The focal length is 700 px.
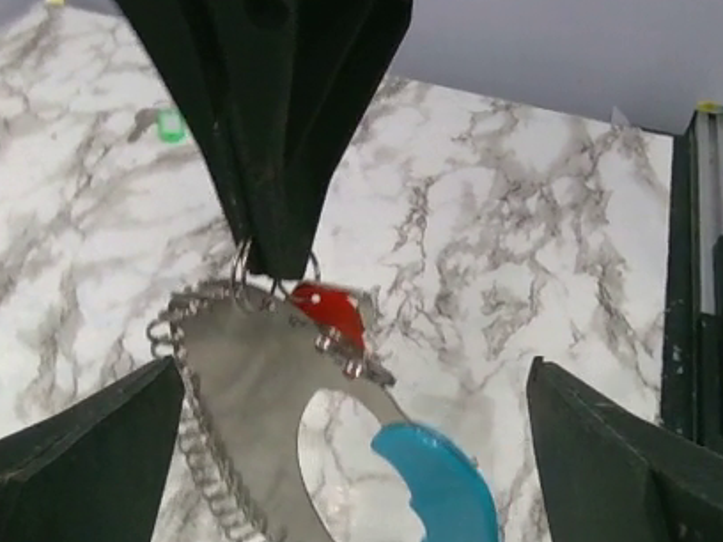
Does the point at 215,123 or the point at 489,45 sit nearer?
the point at 215,123

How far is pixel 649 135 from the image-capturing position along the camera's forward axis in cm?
67.2

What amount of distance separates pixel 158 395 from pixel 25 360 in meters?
0.372

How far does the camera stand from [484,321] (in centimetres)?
49.4

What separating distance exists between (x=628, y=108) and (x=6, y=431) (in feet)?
2.113

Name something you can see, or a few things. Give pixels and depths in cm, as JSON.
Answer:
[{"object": "black rail", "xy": [681, 286], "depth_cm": 52.9}, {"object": "red key", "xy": [325, 305], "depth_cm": 19.2}]

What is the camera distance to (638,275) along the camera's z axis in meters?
0.533

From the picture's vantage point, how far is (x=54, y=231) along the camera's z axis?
21.39 inches

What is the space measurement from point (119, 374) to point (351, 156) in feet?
0.940

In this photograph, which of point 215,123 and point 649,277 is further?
point 649,277

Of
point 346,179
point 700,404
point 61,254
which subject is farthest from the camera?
point 346,179

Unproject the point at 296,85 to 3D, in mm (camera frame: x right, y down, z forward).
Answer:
(-15, -42, 161)

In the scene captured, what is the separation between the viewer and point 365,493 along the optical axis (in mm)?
397

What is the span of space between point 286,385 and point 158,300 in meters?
0.322

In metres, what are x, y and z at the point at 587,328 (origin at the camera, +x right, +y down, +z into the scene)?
(0.163, 0.042, 0.493)

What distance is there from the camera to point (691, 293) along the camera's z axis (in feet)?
1.720

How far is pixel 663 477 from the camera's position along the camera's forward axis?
8.3cm

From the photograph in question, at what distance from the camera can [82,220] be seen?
1.814ft
